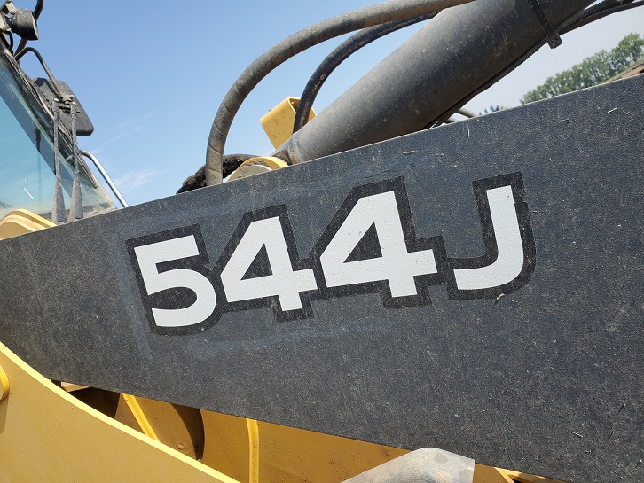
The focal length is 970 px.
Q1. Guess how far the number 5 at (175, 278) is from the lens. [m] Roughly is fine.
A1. The number 5 at (175, 278) sits 1.8m from the camera.

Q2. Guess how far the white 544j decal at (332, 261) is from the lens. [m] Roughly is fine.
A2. The white 544j decal at (332, 261) sits 1.6m from the camera.

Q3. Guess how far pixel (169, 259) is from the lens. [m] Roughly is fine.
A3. Pixel (169, 259) sits 1.8m from the camera.

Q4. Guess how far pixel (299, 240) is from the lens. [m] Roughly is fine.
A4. Pixel (299, 240) sits 1.6m from the camera.

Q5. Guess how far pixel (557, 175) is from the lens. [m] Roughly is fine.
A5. Pixel (557, 175) sits 1.5m from the camera.

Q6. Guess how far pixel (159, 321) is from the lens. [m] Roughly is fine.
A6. Pixel (159, 321) sits 1.8m from the camera.

